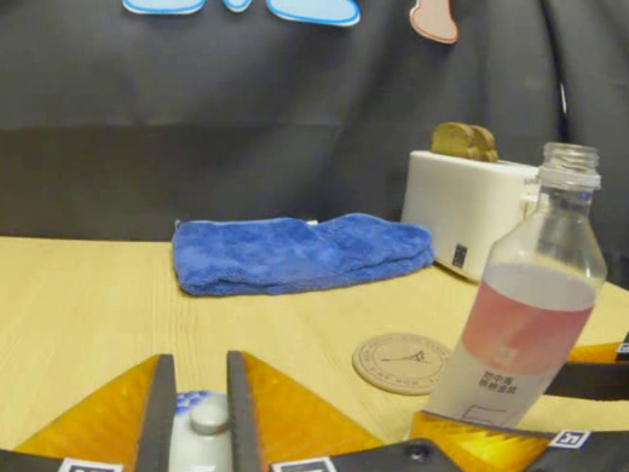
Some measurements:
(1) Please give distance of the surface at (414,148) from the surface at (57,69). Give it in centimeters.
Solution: Straight-line distance, the surface at (414,148) to the surface at (57,69): 60.3 cm.
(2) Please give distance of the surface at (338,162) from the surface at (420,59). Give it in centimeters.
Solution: Straight-line distance, the surface at (338,162) to the surface at (420,59): 27.5 cm.
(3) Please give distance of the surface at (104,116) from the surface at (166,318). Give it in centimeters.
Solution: Straight-line distance, the surface at (104,116) to the surface at (166,318): 34.9 cm.
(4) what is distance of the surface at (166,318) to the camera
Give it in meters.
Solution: Relative to the camera, the surface at (166,318) sits at a depth of 0.333 m.
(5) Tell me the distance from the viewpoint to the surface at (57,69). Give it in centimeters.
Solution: The camera is separated from the surface at (57,69) by 41.4 cm.
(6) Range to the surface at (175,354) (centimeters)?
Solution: The camera sees the surface at (175,354) at a depth of 28.1 cm.
